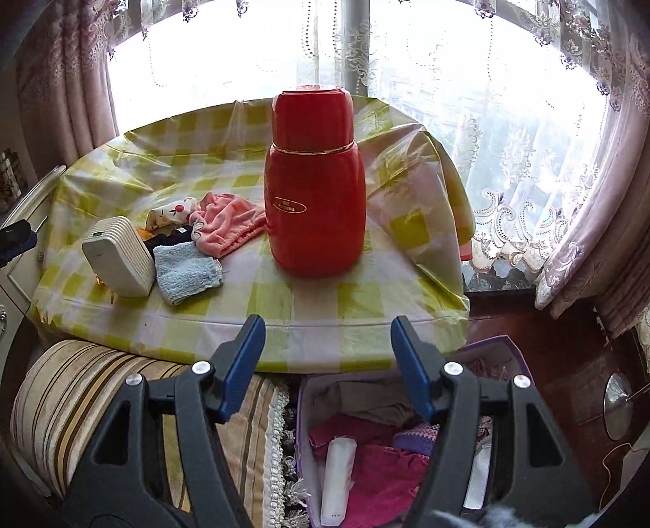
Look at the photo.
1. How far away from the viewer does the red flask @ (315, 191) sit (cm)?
25.4 centimetres from the camera.
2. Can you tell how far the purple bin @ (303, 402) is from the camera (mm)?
Roughly 251 millimetres.
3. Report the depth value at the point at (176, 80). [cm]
Close to 51.5 centimetres.
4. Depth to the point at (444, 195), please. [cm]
Approximately 32.9 centimetres.
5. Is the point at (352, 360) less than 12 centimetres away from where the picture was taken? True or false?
False.
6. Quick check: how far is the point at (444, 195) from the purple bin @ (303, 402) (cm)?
The distance is about 33.1 centimetres.
